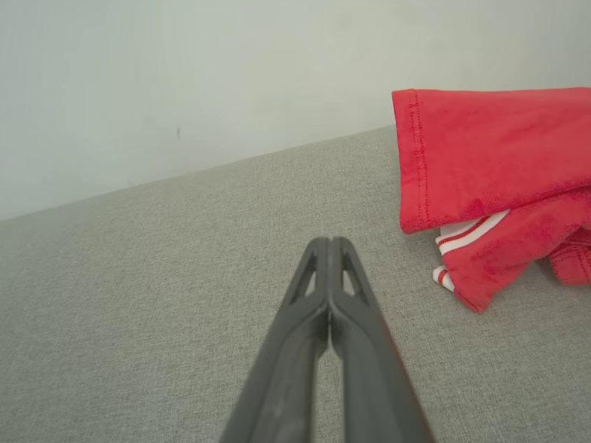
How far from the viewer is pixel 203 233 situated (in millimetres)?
322

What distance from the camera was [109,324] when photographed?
26.7 centimetres

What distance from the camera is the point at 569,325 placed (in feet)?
0.582

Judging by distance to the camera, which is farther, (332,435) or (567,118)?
(567,118)

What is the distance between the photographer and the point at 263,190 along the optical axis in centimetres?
35.8

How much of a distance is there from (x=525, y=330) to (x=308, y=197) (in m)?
0.196

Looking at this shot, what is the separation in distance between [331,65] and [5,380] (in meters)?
0.499

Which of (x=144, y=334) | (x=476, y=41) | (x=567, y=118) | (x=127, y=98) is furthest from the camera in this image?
(x=127, y=98)

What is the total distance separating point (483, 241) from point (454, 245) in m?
0.019

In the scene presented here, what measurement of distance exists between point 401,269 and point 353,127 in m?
0.408

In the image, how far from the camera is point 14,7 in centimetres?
50.7

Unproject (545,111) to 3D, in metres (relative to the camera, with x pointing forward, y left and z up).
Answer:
(0.206, -0.152, 0.067)

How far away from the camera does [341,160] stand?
0.372 metres

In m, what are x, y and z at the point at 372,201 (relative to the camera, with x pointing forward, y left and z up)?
(0.297, -0.062, 0.016)

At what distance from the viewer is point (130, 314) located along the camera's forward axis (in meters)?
0.268

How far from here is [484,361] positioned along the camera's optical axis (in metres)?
0.177

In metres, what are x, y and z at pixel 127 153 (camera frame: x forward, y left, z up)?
(0.627, 0.268, 0.111)

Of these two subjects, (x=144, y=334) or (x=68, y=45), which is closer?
(x=144, y=334)

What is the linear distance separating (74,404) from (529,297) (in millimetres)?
266

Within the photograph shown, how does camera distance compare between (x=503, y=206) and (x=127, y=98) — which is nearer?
(x=503, y=206)

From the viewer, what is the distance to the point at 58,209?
0.466 meters

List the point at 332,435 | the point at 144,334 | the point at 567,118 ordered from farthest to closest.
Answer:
1. the point at 144,334
2. the point at 567,118
3. the point at 332,435

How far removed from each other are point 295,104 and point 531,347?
0.485m
